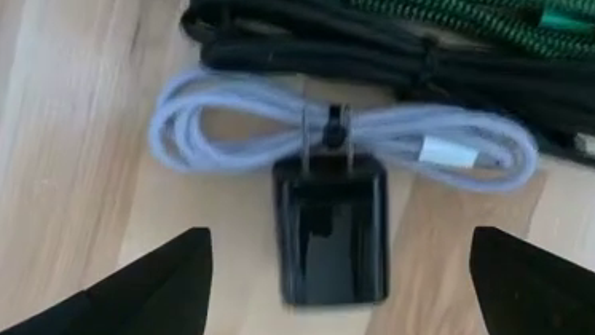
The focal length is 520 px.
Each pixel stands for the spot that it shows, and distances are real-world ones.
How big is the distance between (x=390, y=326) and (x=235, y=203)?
0.070 metres

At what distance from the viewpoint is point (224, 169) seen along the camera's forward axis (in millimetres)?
165

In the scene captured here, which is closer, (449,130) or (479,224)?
(449,130)

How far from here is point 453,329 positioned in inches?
7.29

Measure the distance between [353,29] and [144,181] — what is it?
80 mm

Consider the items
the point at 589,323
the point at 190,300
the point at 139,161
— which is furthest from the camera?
the point at 139,161

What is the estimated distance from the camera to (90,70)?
15.8cm

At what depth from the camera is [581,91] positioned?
0.500 ft

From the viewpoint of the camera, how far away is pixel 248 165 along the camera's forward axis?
0.157m

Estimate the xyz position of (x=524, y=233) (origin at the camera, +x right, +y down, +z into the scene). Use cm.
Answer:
(8.0, 2.3, 18.2)

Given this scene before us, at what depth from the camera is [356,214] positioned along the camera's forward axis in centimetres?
14.2

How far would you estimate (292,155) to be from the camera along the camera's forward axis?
150 mm

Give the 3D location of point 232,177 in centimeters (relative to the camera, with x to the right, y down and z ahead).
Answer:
(-2.1, 0.3, 16.8)

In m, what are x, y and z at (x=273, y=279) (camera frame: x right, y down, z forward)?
(-0.008, 0.038, 0.175)

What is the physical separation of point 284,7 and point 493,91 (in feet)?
0.216

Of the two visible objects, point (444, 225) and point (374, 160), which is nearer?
point (374, 160)

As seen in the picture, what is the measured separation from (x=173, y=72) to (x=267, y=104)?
3.3cm

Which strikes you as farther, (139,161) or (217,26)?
(139,161)

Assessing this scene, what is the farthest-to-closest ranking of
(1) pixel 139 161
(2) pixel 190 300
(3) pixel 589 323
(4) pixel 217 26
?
(1) pixel 139 161, (4) pixel 217 26, (2) pixel 190 300, (3) pixel 589 323

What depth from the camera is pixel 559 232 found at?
0.183 meters

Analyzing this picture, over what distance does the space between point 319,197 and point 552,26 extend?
9.5cm

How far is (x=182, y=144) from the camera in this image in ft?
0.507

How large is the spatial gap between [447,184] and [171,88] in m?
0.095
